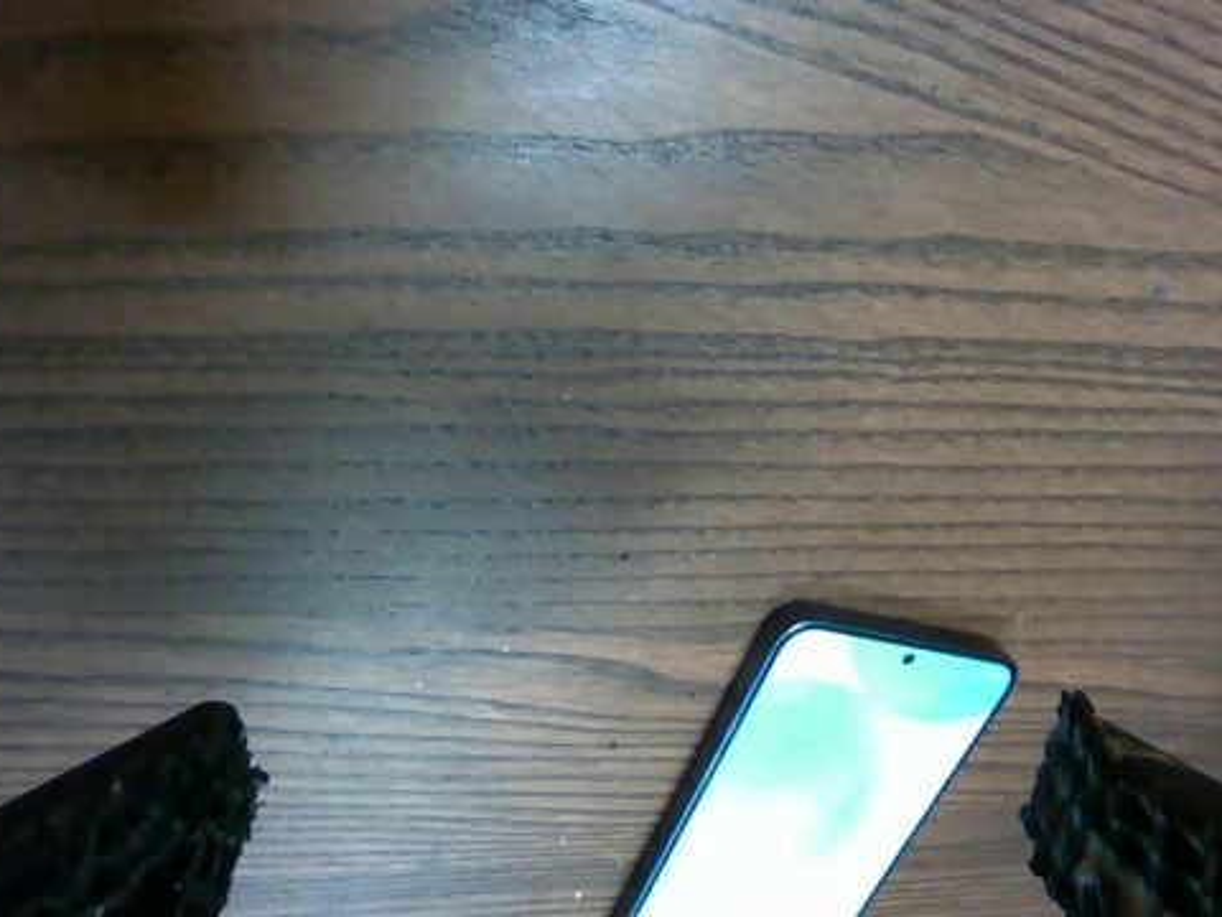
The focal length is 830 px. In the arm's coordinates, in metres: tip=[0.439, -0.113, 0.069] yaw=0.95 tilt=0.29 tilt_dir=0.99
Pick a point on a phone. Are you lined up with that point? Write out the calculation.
Phone: at (866, 696)
Where the gripper would land: (541, 470)
Error right in the image ≈ 0.076 m
Error up in the image ≈ -0.069 m
Image right, in the arm's axes = (cos(yaw), sin(yaw)) = (cos(0.95), sin(0.95)) = (0.582, 0.813)
Image up, in the arm's axes = (-sin(yaw), cos(yaw)) = (-0.813, 0.582)
Move = error right × image right + error up × image up = 0.076 × (0.582, 0.813) + (-0.069) × (-0.813, 0.582) = (0.100, 0.022) m
Target = tip + move = (0.439, -0.113) + (0.100, 0.022) = (0.539, -0.091) m
Distance to move = √(0.100² + 0.022²) = 0.102 m
Lined up (within 0.02 m)? 0.102 ≥ 0.02, so no
